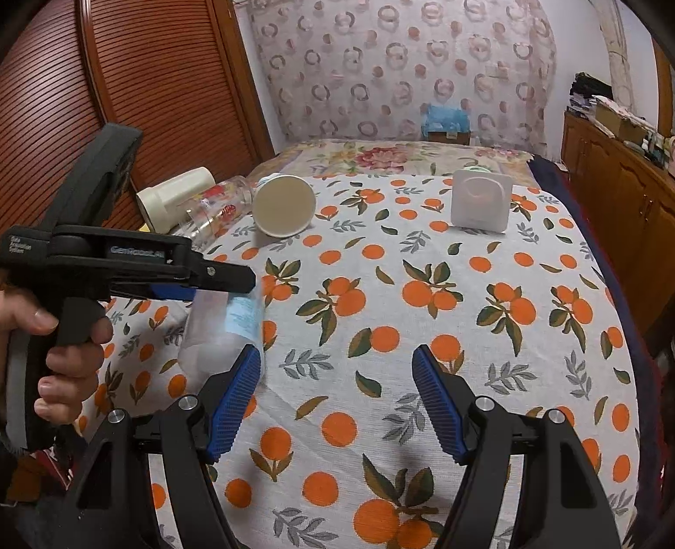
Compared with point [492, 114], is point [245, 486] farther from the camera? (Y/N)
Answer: N
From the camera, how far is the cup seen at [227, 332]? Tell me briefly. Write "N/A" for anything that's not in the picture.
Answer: 14.9 centimeters from the camera.
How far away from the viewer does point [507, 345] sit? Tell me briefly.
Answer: 15.6 centimeters or so.
